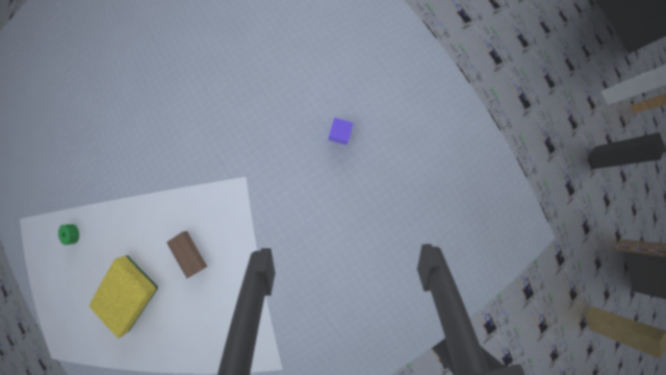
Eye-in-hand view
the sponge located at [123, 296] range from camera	31.0 centimetres
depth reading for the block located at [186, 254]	33.2 centimetres
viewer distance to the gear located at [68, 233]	31.5 centimetres
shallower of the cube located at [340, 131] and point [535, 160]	The cube located at [340, 131]
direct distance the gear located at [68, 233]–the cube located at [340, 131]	40.4 centimetres
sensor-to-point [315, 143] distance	36.5 centimetres
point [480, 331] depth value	130.8 centimetres
